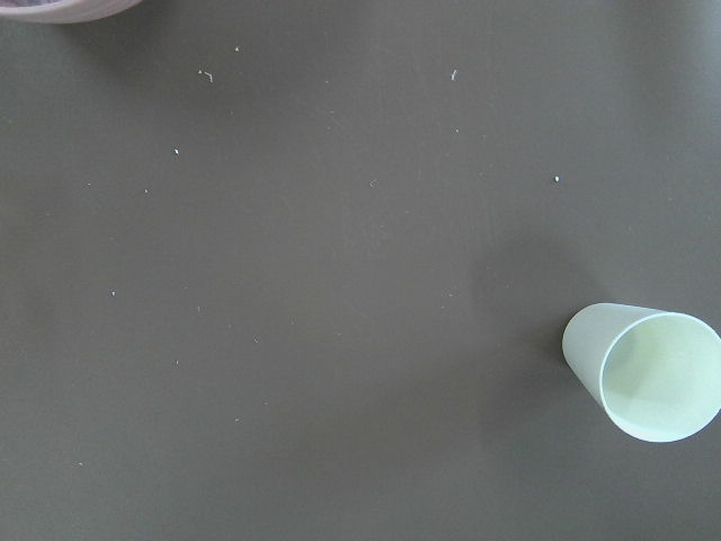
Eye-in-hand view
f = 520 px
**Question:** In three-dimensional space, how far apart are point (301,382) and point (604,183)?
**Answer:** ~25.7 centimetres

**Question:** If I'm looking through this camera, how far away is point (301,382)?
**Answer:** ~38.2 centimetres

**Question:** What's the z-distance of point (325,365) from the camera?
**Answer:** ~38.1 centimetres

**Question:** i need the depth for point (475,352)
**Answer:** ~38.1 centimetres

**Question:** Checking: how far is point (380,269) from my camera right now?
**Answer:** ~37.2 centimetres

**Question:** Checking: how far is point (63,381) from my camera right now?
**Answer:** ~38.0 centimetres

